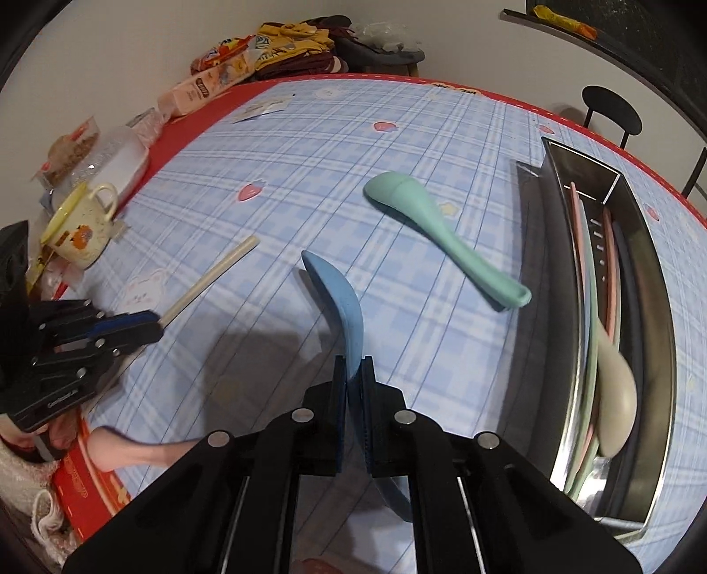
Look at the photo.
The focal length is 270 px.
Tell me the distance from the viewpoint to the spot at (367, 118). A rough figure will do.
27 centimeters
distance from camera to the spot at (496, 299)? A rough figure will do.
14 centimeters
So how far away from us is the spot at (468, 463) in this picture? A rough figure will do.
6 centimeters
Quick one: the spot at (348, 330) nearer the lens than the spot at (420, 198)?
yes
How far off is the spot at (433, 216) from whoever took this picture? A rough figure will do.
17 centimeters
What distance separates the spot at (420, 198) from the spot at (367, 118)? A rough figure will do.
18 centimeters
the depth at the spot at (569, 366)? A rough figure will do.
9 centimeters
